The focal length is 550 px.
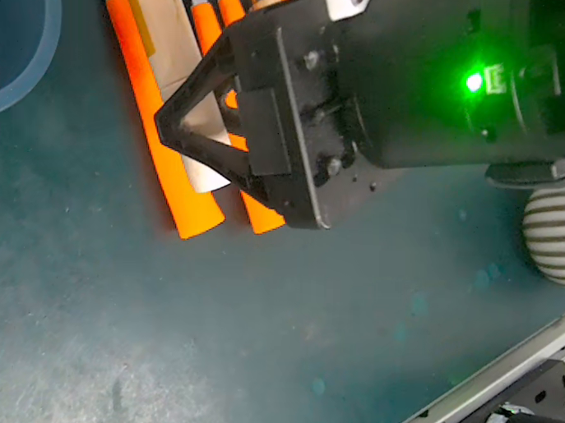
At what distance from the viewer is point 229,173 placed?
9.25 inches

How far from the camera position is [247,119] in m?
0.189

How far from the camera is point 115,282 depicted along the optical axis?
0.320m

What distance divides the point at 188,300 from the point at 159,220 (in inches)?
2.03

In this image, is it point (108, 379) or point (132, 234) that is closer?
point (108, 379)

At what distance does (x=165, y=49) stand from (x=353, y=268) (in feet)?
0.801

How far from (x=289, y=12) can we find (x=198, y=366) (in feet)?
0.772

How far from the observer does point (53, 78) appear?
30.4cm

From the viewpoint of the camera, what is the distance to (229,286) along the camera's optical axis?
374mm

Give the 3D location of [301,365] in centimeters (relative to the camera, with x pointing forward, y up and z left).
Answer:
(40.8, -10.0, -1.0)

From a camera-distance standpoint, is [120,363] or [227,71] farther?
[120,363]

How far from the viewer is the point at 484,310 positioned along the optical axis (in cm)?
54.2

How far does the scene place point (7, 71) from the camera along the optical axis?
24.3 centimetres

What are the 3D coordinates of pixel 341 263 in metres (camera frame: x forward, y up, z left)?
(0.442, -0.036, -0.037)

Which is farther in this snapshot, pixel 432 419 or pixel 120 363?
pixel 432 419

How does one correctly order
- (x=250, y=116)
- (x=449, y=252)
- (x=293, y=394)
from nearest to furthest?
(x=250, y=116), (x=293, y=394), (x=449, y=252)

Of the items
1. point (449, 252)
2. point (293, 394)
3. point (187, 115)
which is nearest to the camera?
point (187, 115)

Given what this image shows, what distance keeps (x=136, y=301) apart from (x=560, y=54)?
239 millimetres

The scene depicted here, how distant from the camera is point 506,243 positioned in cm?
56.8

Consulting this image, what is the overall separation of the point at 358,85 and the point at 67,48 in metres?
0.197

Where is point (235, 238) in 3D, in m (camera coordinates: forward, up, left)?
(0.381, -0.017, 0.033)

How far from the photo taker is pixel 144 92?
326mm

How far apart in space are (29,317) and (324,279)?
8.63 inches
